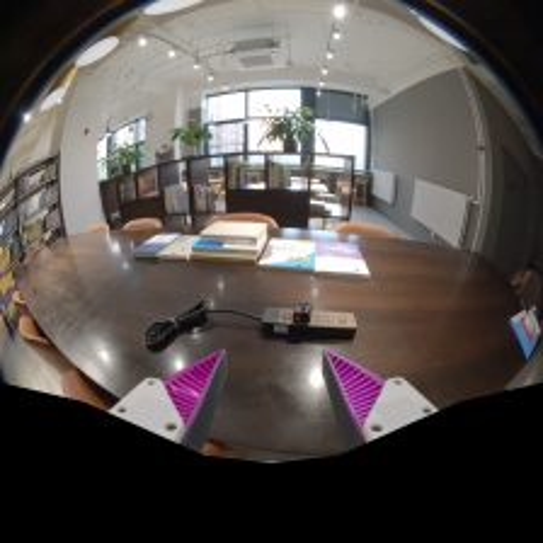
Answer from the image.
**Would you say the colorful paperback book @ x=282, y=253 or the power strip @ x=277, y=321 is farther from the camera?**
The colorful paperback book.

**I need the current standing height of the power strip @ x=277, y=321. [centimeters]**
3.6 cm.

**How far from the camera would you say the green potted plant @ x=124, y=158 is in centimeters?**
182.2 cm.

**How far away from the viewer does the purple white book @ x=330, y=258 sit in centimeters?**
76.9 cm.

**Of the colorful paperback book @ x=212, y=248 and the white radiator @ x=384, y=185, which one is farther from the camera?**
The white radiator.

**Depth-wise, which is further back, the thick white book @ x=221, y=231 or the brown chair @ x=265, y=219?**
The brown chair.

